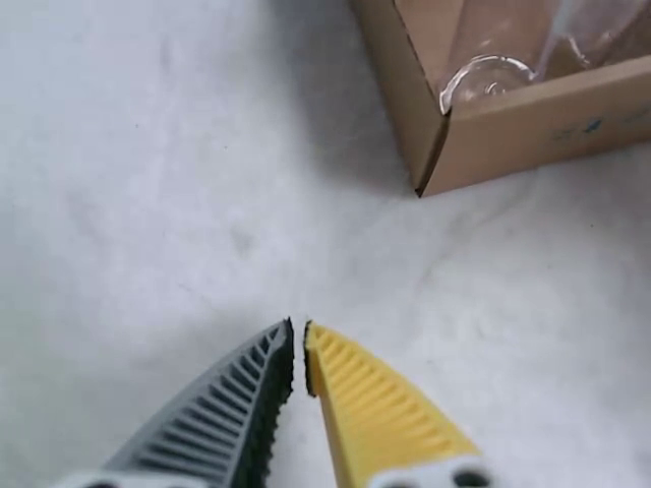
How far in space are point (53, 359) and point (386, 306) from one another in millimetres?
126

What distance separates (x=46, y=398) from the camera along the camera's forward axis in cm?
16.9

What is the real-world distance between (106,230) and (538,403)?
6.80 inches

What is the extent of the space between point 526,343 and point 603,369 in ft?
0.086

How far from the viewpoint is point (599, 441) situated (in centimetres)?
15.3

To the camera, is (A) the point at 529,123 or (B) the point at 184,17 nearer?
(A) the point at 529,123

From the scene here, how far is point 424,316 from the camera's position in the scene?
167 millimetres

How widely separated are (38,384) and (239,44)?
15.8 cm

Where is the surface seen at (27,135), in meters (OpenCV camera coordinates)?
(-0.128, -0.047, 0.197)

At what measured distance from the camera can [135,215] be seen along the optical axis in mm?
184

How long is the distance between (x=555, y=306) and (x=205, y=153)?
14.6 centimetres

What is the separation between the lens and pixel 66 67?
0.203 m

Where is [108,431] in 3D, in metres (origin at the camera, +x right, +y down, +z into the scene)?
(-0.078, 0.066, 0.164)

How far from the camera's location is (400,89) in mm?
169

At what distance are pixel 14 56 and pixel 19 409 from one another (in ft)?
0.502

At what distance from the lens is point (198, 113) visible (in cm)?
19.2

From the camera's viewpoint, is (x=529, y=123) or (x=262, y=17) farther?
(x=262, y=17)

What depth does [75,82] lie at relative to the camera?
0.201 m

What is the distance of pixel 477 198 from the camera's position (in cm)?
17.7

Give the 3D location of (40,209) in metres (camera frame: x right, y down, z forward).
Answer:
(-0.117, -0.015, 0.188)
